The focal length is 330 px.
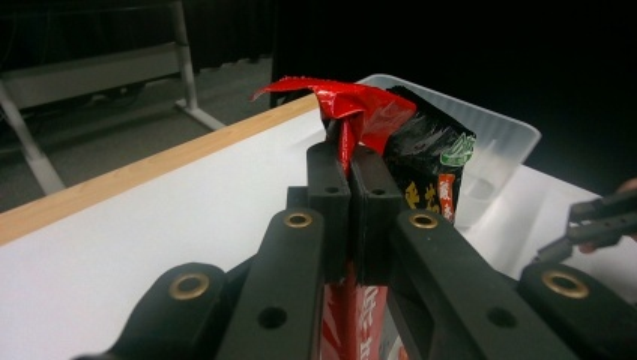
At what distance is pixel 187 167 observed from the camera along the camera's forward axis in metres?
0.425

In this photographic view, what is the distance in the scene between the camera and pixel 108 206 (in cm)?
35.6

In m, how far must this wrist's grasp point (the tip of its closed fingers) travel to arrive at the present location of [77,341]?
0.263

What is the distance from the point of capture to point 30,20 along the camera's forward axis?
1.312 metres

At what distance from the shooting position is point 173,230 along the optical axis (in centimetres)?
33.9

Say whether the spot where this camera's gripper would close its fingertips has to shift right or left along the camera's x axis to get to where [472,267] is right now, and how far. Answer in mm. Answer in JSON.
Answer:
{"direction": "right", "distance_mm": 23}

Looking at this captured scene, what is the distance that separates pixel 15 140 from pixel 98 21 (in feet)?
2.190

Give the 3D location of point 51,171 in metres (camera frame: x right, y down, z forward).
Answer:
(-1.111, -0.036, 1.346)

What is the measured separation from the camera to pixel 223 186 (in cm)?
40.2

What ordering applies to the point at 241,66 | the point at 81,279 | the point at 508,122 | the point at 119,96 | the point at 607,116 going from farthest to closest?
the point at 241,66, the point at 119,96, the point at 607,116, the point at 508,122, the point at 81,279

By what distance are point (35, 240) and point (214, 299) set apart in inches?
14.25

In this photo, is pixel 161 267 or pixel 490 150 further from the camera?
pixel 490 150

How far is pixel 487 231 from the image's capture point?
15.07 inches

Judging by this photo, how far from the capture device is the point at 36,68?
51.79 inches

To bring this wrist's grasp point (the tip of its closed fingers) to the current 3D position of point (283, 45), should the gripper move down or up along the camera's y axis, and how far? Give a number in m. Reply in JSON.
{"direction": "up", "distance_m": 0.539}

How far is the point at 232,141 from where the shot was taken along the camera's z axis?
0.494 m

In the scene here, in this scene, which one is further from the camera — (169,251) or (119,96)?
(119,96)

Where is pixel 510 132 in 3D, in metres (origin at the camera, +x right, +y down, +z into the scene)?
(0.241, -0.060, 0.409)

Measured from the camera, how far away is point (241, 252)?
325mm

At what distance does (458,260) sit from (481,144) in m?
0.426

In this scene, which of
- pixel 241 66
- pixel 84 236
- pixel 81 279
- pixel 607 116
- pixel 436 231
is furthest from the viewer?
pixel 241 66

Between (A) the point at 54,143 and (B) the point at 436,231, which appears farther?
(A) the point at 54,143

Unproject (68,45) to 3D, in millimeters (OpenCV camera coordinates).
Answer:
(-1116, -601, 1441)

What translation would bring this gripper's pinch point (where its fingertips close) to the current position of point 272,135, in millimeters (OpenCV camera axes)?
(-76, -65, 401)

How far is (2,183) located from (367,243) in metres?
1.759

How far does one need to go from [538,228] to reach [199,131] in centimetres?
168.7

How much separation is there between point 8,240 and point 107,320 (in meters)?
0.150
